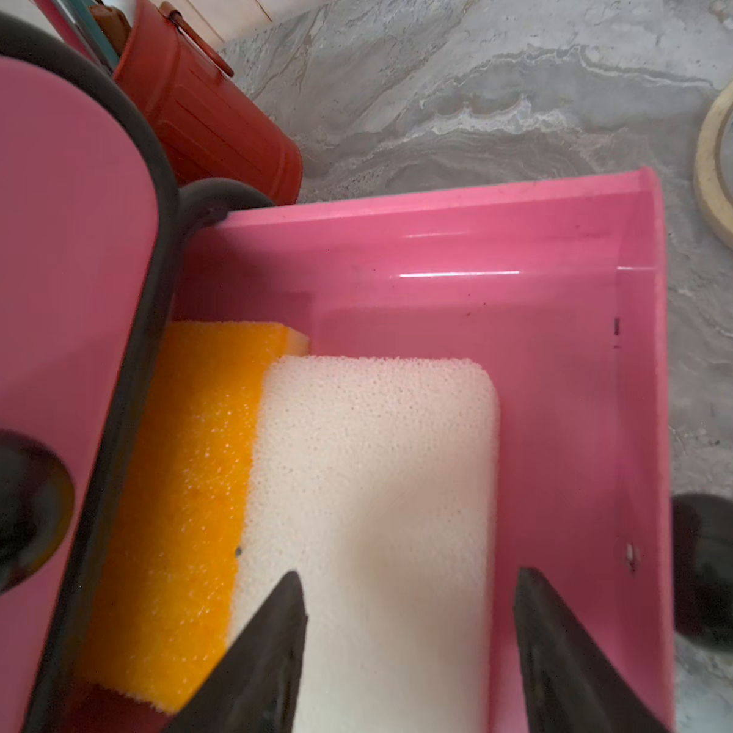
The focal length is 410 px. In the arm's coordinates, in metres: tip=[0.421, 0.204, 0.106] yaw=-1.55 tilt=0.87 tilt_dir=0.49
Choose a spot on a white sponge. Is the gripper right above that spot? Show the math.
White sponge: at (371, 482)
Going straight down, the gripper lands at: (431, 588)
Error right in the image ~ -0.014 m
Error up in the image ~ 0.023 m
Image right, in the arm's axes = (cos(yaw), sin(yaw)) = (cos(-1.55), sin(-1.55)) = (0.021, -1.000)
Image up, in the arm's axes = (-sin(yaw), cos(yaw)) = (1.000, 0.021)
Move = error right * image right + error up * image up = -0.014 * (0.021, -1.000) + 0.023 * (1.000, 0.021) = (0.023, 0.014) m
New position = tip + move = (0.421, 0.204) + (0.023, 0.014) = (0.444, 0.218) m
Distance to move = sqrt(0.023**2 + 0.014**2) = 0.027 m
Lined up (within 0.02 m)? 0.027 >= 0.02, so no
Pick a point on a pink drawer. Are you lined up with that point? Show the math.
Pink drawer: at (486, 253)
Going straight down, the gripper lands at: (431, 588)
Error right in the image ~ 0.015 m
Error up in the image ~ 0.089 m
Image right, in the arm's axes = (cos(yaw), sin(yaw)) = (cos(-1.55), sin(-1.55)) = (0.021, -1.000)
Image up, in the arm's axes = (-sin(yaw), cos(yaw)) = (1.000, 0.021)
Move = error right * image right + error up * image up = 0.015 * (0.021, -1.000) + 0.089 * (1.000, 0.021) = (0.089, -0.013) m
New position = tip + move = (0.421, 0.204) + (0.089, -0.013) = (0.510, 0.191) m
Distance to move = sqrt(0.089**2 + (-0.013)**2) = 0.090 m
Lined up (within 0.02 m)? 0.090 >= 0.02, so no
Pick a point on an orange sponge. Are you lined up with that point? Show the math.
Orange sponge: at (193, 493)
Going straight down, the gripper lands at: (431, 588)
Error right in the image ~ -0.079 m
Error up in the image ~ 0.021 m
Image right, in the arm's axes = (cos(yaw), sin(yaw)) = (cos(-1.55), sin(-1.55)) = (0.021, -1.000)
Image up, in the arm's axes = (-sin(yaw), cos(yaw)) = (1.000, 0.021)
Move = error right * image right + error up * image up = -0.079 * (0.021, -1.000) + 0.021 * (1.000, 0.021) = (0.019, 0.079) m
New position = tip + move = (0.421, 0.204) + (0.019, 0.079) = (0.440, 0.283) m
Distance to move = sqrt(0.019**2 + 0.079**2) = 0.081 m
Lined up (within 0.02 m)? 0.081 >= 0.02, so no
